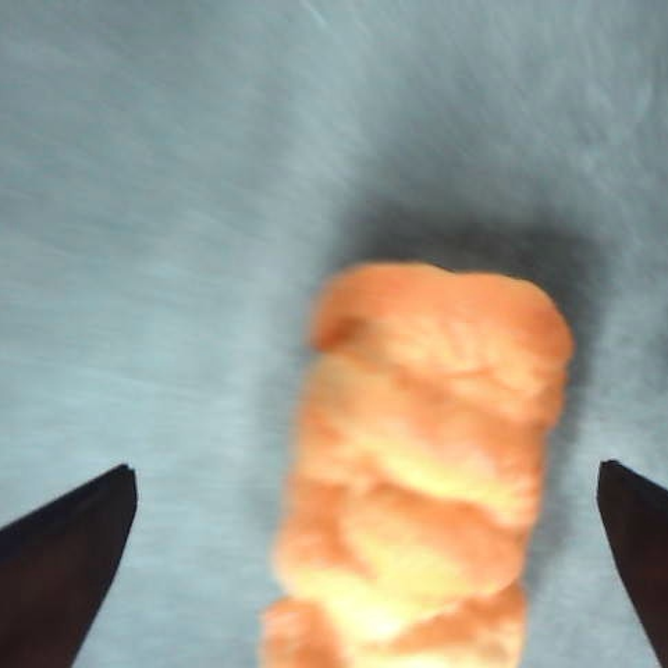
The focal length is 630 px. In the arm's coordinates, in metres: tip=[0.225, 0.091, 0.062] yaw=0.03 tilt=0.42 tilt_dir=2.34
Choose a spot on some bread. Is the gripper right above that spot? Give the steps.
Bread: pixel (418, 466)
Spot straight below the gripper: (375, 477)
Gap right in the picture: about 0.008 m
Gap up in the picture: about 0.004 m
Picture right, in the arm's axes = (cos(yaw), sin(yaw)) = (cos(0.03), sin(0.03)) = (1.000, 0.030)
Picture up, in the arm's axes = (-sin(yaw), cos(yaw)) = (-0.030, 1.000)
Move = gap right * picture right + gap up * picture up = 0.008 * (1.000, 0.030) + 0.004 * (-0.030, 1.000) = (0.008, 0.004) m
Target = tip + move = (0.225, 0.091) + (0.008, 0.004) = (0.233, 0.095) m
Distance to move = sqrt(0.008^2 + 0.004^2) = 0.009 m
Lined up (within 0.02 m)? 0.009 < 0.02, so yes
